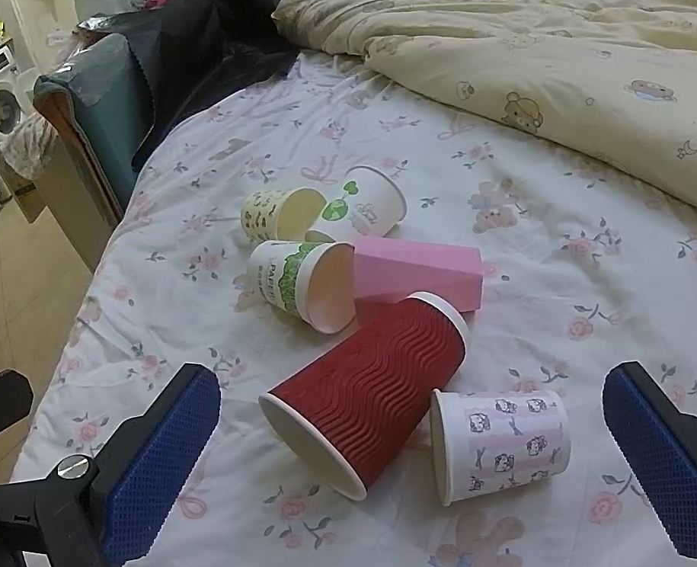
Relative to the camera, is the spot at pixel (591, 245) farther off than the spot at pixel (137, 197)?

no

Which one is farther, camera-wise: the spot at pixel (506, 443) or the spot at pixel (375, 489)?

the spot at pixel (375, 489)

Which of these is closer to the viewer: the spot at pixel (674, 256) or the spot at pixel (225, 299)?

the spot at pixel (674, 256)

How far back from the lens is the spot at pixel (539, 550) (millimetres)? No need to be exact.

223mm

